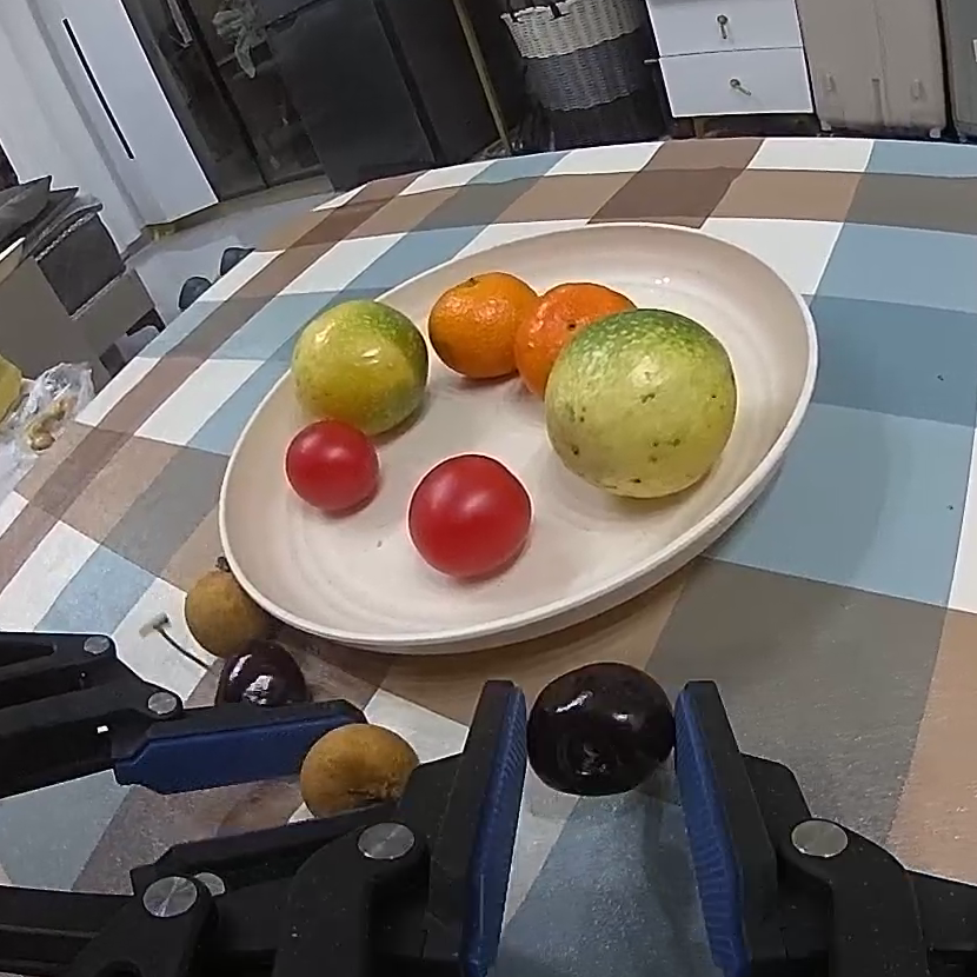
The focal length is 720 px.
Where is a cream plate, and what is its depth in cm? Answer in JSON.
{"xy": [337, 577], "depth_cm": 22.8}
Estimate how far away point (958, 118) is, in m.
1.496
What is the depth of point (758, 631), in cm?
18.0
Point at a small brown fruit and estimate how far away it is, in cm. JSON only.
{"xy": [225, 619], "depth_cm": 20.3}
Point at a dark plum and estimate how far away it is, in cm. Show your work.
Position in the image: (598, 720)
Edges: (600, 663), (600, 795)
Apparent size = 795 − 663 = 132 px
Physical size ≈ 2.6 cm
Depth = focal length × physical size ÷ apparent size = 720 × 2.6 ÷ 132 = 14.2 cm
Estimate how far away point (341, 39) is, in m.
2.128
